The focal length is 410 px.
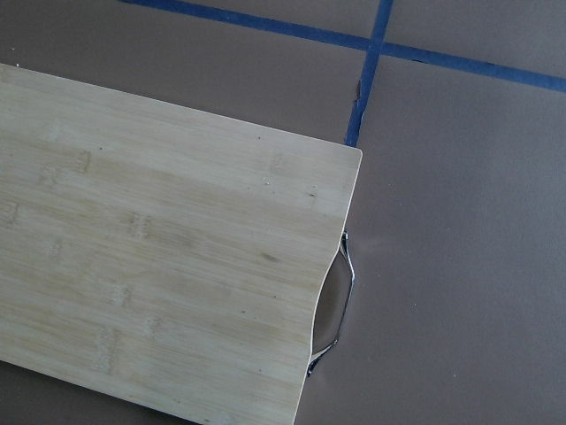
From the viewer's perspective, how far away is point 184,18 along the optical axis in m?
0.35

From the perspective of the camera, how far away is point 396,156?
0.33 meters

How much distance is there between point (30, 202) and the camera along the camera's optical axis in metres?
0.35

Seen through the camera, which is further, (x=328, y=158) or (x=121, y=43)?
(x=121, y=43)

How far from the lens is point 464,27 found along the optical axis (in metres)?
0.33

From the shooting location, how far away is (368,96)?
334mm

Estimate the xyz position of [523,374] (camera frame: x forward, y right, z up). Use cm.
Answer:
(32.0, 18.8, -12.9)

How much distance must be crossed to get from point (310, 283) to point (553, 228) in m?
0.20

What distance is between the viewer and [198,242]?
0.33 meters

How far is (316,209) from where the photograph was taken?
0.33 metres

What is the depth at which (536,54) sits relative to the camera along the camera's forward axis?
1.064ft

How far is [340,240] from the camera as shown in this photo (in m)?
0.33

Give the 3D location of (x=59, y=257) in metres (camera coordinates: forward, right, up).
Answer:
(0.343, -0.188, -0.039)

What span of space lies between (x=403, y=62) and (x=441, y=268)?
0.17 meters

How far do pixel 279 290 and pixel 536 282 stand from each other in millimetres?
203

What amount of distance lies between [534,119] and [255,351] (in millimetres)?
288

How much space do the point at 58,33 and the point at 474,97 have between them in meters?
0.36

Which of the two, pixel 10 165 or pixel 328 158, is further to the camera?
pixel 10 165

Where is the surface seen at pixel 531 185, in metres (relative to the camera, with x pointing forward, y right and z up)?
(0.323, 0.195, 0.020)

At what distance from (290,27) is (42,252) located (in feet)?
0.93

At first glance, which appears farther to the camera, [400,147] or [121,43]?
[121,43]
